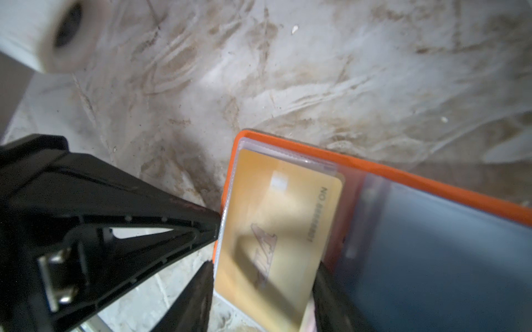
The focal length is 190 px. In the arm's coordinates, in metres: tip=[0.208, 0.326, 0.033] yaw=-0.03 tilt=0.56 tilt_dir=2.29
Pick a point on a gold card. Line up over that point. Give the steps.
Gold card: at (283, 202)
Spot straight below the gripper: (263, 266)
Error right in the image ≈ 0.011 m
Error up in the image ≈ 0.033 m
Image right, in the arm's axes = (cos(yaw), sin(yaw)) = (cos(-0.03), sin(-0.03)) = (1.000, -0.030)
Image up, in the arm's axes = (-sin(yaw), cos(yaw)) = (0.030, 1.000)
Move = error right * image right + error up * image up = 0.011 * (1.000, -0.030) + 0.033 * (0.030, 1.000) = (0.012, 0.033) m
Target = tip + move = (0.208, 0.326) + (0.012, 0.033) = (0.220, 0.359) m
Length of the move = sqrt(0.012^2 + 0.033^2) = 0.035 m
Already lined up (within 0.02 m)? 0.035 >= 0.02, so no
